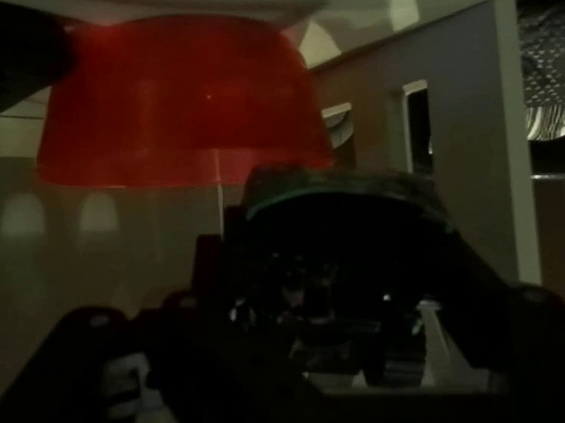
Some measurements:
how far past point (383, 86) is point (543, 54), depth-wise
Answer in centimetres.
103.5

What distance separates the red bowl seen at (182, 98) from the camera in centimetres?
17.5

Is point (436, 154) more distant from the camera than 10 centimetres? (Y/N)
Y.

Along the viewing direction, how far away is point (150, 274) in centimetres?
35.2

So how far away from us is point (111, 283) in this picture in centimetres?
33.6

